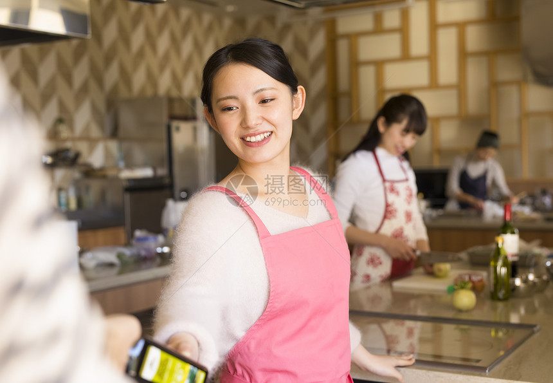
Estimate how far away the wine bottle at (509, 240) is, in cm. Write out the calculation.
Edge pixels: (506, 203), (514, 277)
True size ≈ 25.6 cm
Size in pixels = √((514 - 506)² + (277 - 203)²) = 74 px
Focal length ≈ 590 px
Depth = focal length × true size / size in pixels = 590 × 25.6 / 74 = 204.1 cm
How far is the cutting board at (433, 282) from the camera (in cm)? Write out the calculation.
Edge pixels: (392, 282), (487, 280)
True size ≈ 35.7 cm
Size in pixels = √((487 - 392)² + (282 - 280)²) = 95 px
Depth = focal length × true size / size in pixels = 590 × 35.7 / 95 = 221.7 cm
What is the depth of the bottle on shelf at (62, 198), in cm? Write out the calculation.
Edge pixels: (62, 187), (63, 212)
True size ≈ 21.8 cm
Size in pixels = √((63 - 62)² + (212 - 187)²) = 25 px
Depth = focal length × true size / size in pixels = 590 × 21.8 / 25 = 514.5 cm
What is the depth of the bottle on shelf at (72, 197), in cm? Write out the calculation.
Edge pixels: (71, 184), (72, 211)
True size ≈ 24.0 cm
Size in pixels = √((72 - 71)² + (211 - 184)²) = 27 px
Depth = focal length × true size / size in pixels = 590 × 24.0 / 27 = 524.4 cm
